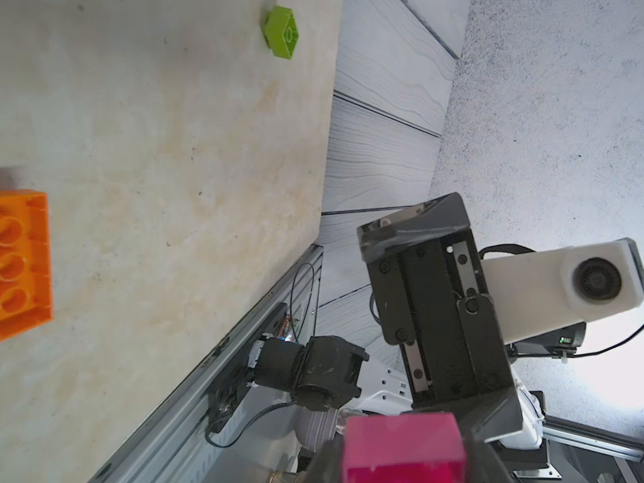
- Work out how far the surface at (99, 360) is from the surface at (283, 319).
- 0.326 m.
- Is it the case that the surface at (40, 198) lies farther from the camera than the surface at (547, 23)?
- No.
- Can you see whether the surface at (213, 47) or the surface at (283, 319) is farther from the camera?
- The surface at (283, 319).
- If I'm looking through this camera, how far away is the surface at (99, 360)?
- 0.278 m.
- Is the surface at (515, 55) or the surface at (61, 150) the nearer one?
- The surface at (61, 150).
- How far off is the surface at (515, 55) from the surface at (61, 150)?
- 0.680 m.
